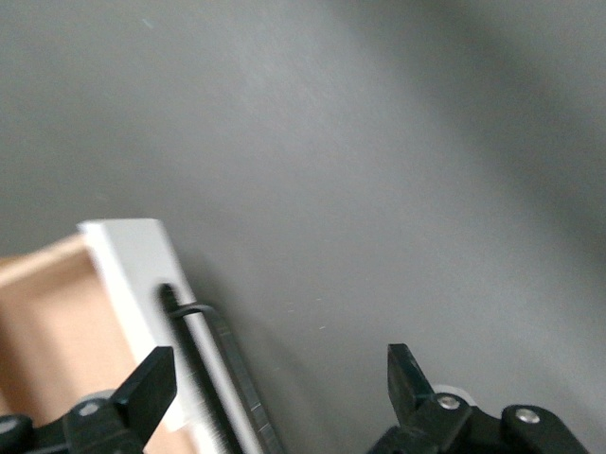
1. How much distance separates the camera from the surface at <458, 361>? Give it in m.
0.400
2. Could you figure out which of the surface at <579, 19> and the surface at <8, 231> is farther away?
surface at <8, 231>
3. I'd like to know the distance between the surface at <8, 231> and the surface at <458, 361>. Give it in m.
0.546
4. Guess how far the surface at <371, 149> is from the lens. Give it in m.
0.397
